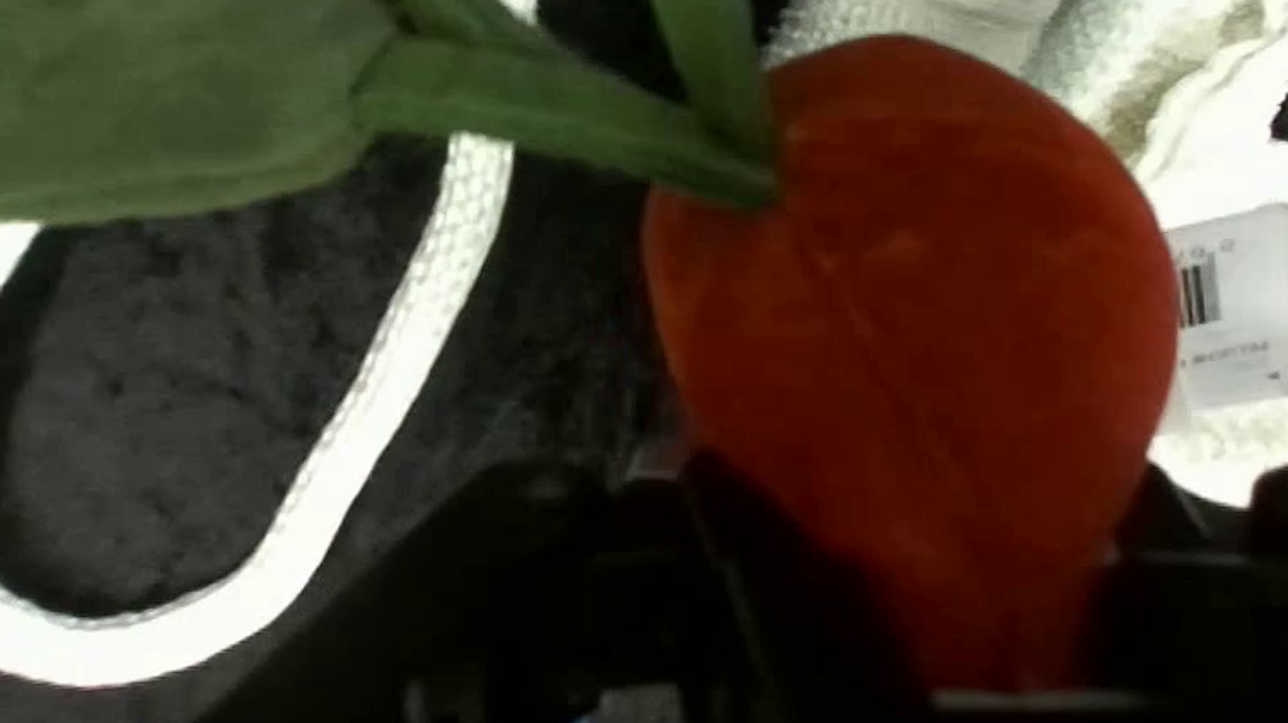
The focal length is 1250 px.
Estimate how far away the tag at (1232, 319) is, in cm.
27.1
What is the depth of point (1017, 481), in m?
0.11
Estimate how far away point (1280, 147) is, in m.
0.28
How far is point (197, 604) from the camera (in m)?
0.27
